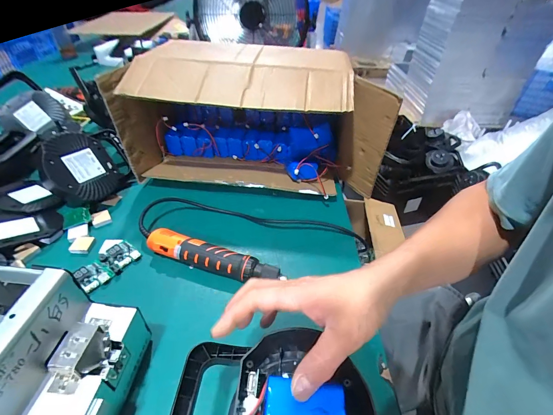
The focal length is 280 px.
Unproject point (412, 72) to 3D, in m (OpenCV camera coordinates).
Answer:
(1.120, -1.113, 2.291)

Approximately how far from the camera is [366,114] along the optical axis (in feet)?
1.670

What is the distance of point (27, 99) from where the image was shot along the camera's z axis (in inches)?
27.68

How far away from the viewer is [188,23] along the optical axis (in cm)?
130.6

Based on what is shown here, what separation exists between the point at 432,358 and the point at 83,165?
0.689m

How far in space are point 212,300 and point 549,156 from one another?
0.435 metres

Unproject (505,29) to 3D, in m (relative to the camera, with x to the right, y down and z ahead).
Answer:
(1.583, -1.228, 1.924)

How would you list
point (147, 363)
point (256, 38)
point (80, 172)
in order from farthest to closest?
point (256, 38) → point (80, 172) → point (147, 363)

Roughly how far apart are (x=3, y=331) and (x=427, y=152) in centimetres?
165.3

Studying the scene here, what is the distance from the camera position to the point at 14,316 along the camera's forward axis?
0.808 ft

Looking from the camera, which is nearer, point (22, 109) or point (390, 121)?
point (390, 121)

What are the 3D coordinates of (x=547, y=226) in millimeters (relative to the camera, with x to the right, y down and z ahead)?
(226, 16, 233)

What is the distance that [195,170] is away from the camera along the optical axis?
647 mm

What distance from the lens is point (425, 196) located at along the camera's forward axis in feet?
4.914

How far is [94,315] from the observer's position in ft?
1.045

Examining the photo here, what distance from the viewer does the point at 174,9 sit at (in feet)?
5.408

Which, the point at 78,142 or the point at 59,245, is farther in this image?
the point at 78,142

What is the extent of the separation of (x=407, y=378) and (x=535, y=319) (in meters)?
0.227

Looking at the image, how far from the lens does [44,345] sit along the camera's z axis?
288 millimetres

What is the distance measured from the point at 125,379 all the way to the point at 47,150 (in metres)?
0.441

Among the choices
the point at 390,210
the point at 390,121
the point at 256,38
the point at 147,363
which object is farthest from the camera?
the point at 390,210

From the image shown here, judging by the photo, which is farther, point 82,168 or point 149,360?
point 82,168

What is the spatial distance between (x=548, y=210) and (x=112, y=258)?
561 millimetres
